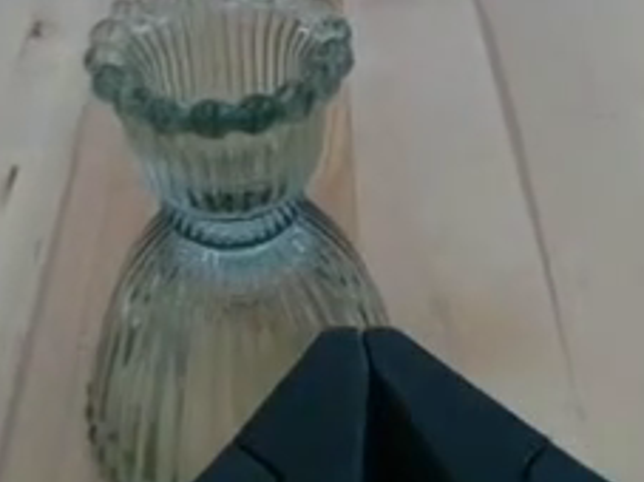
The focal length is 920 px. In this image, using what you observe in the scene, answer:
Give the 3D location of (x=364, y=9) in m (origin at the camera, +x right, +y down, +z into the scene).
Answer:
(0.014, -0.081, 0.320)

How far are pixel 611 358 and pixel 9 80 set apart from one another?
20.0 cm

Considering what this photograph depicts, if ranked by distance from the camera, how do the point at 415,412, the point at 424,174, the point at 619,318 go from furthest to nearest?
the point at 424,174
the point at 619,318
the point at 415,412

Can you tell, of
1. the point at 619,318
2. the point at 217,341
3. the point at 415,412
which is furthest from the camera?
the point at 619,318

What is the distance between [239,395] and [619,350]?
10.3cm

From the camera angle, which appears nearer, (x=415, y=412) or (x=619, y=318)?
(x=415, y=412)

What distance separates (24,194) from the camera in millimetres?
253

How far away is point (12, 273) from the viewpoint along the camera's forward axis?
0.761 ft

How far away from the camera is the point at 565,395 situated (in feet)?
0.677

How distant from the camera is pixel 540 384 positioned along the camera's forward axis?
0.683 feet

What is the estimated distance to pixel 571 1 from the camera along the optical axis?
0.322 metres

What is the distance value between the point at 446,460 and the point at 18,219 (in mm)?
197

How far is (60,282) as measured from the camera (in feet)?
0.753

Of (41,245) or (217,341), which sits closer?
(217,341)

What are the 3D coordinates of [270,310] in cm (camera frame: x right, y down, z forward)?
(-0.9, 1.1, 15.3)

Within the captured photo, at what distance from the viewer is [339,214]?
0.810 ft

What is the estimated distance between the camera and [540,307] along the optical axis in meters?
0.224

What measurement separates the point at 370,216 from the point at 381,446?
161mm

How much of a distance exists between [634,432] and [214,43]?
12.3 cm

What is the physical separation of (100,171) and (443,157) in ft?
0.321

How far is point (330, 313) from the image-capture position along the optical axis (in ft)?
0.509

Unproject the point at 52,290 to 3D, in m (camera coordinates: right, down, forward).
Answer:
(-0.068, 0.012, 0.228)

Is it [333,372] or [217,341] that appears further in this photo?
[217,341]
